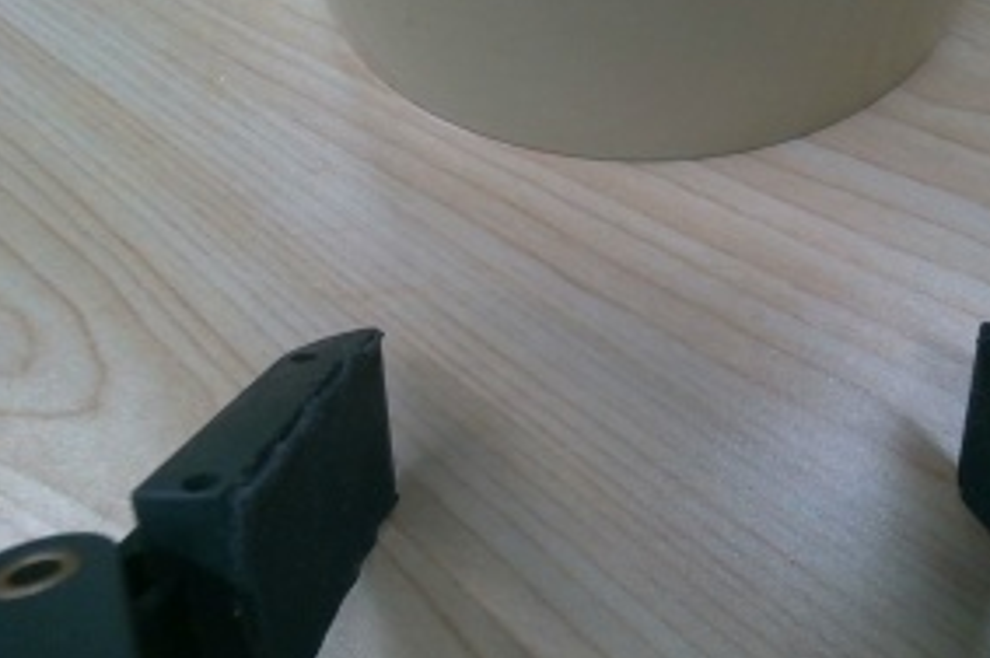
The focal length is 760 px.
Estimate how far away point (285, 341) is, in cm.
11.3
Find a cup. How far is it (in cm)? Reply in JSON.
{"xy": [624, 26], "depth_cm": 10.4}
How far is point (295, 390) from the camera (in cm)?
7.2
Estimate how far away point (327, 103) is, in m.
0.137
